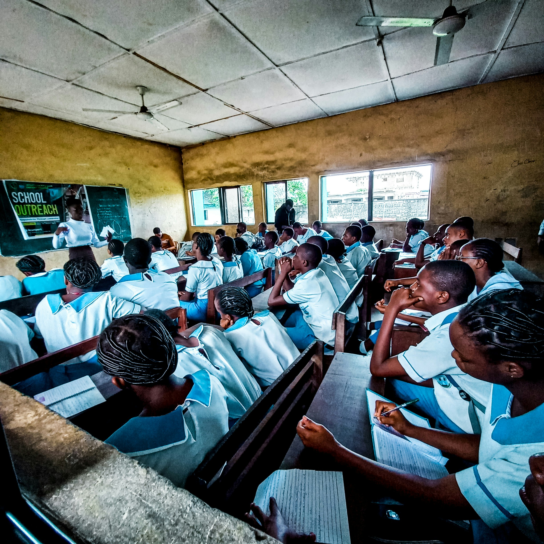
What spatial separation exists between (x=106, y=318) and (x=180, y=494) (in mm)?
1765

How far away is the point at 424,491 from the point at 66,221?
7.35 metres

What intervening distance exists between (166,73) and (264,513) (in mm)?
5200

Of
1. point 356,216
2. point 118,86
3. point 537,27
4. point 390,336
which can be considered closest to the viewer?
point 390,336

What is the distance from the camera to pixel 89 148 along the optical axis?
6.25 m

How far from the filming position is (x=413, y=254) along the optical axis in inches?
187

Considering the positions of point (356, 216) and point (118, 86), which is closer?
point (118, 86)

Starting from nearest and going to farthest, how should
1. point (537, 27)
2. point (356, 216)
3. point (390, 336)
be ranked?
point (390, 336) → point (537, 27) → point (356, 216)

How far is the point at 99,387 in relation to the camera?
126 centimetres

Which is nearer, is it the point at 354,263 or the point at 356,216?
the point at 354,263

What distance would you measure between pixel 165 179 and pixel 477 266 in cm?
823

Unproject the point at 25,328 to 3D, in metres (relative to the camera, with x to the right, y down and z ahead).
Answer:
(-1.57, 0.36, 1.71)

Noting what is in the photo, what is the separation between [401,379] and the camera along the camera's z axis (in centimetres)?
132

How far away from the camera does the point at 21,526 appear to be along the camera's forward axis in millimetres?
368

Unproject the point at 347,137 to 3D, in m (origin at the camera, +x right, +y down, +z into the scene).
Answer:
(1.73, -3.06, 6.09)

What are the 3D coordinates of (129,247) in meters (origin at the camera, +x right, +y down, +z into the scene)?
(-1.37, -0.24, 2.59)

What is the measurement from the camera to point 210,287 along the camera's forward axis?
10.0 feet

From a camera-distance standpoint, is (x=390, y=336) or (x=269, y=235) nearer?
(x=390, y=336)

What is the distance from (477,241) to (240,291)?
1832mm

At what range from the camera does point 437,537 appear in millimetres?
772

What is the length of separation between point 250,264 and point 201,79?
3.10 metres

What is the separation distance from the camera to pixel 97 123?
600 cm

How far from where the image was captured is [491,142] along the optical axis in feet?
16.2
